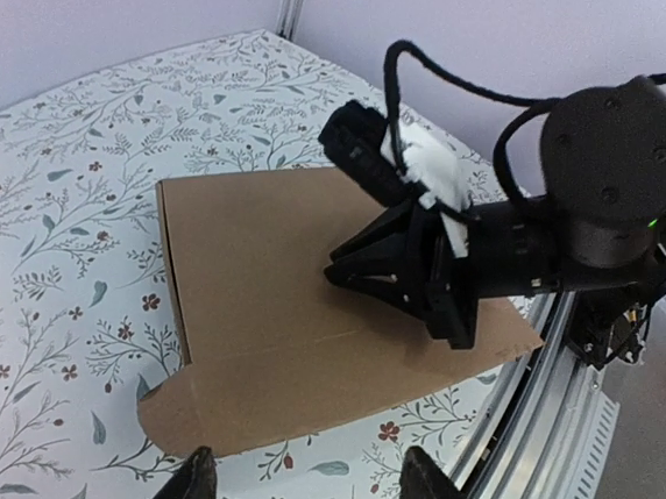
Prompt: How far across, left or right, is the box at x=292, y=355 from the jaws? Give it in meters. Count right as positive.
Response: -0.01

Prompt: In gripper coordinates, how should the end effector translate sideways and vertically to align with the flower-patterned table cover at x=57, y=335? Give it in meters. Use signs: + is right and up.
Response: -0.21, -0.09

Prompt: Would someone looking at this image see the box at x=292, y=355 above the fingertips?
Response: yes

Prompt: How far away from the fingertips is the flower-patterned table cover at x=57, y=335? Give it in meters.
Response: 0.28

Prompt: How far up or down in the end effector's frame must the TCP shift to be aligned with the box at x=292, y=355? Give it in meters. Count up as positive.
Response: -0.07

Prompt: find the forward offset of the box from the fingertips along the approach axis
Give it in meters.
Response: 0.14

